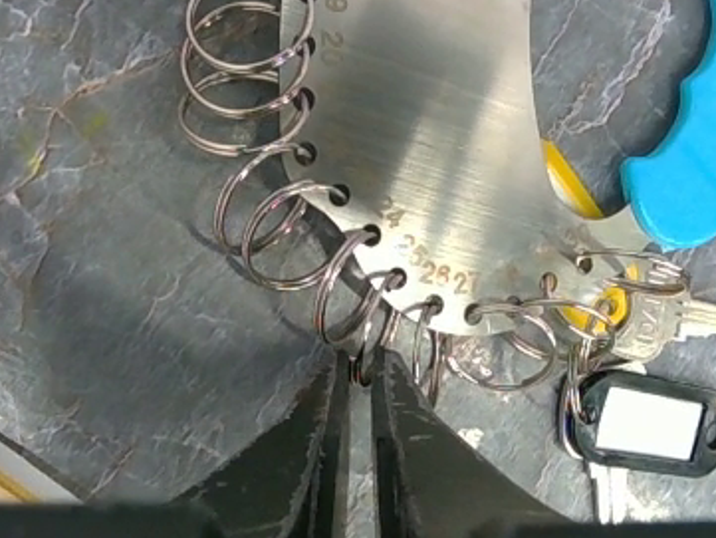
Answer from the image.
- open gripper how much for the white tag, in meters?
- 0.014m
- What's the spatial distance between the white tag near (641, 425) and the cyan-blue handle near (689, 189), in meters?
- 0.054m
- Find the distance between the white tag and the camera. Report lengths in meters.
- 0.178m
